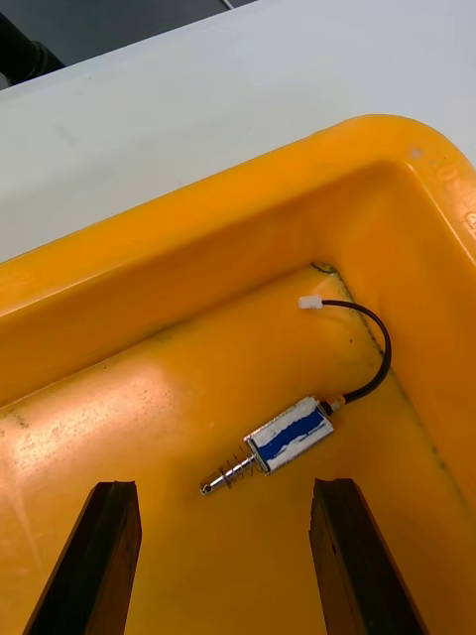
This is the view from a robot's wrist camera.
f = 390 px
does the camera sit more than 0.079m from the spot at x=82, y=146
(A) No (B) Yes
(B) Yes
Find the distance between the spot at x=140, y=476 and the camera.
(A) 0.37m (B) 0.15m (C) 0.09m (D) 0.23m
(B) 0.15m
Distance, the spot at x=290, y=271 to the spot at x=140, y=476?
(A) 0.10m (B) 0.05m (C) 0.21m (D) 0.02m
(A) 0.10m
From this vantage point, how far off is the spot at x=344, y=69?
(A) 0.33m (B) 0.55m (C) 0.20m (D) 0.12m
(C) 0.20m
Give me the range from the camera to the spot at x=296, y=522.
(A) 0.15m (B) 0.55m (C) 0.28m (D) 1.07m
(A) 0.15m
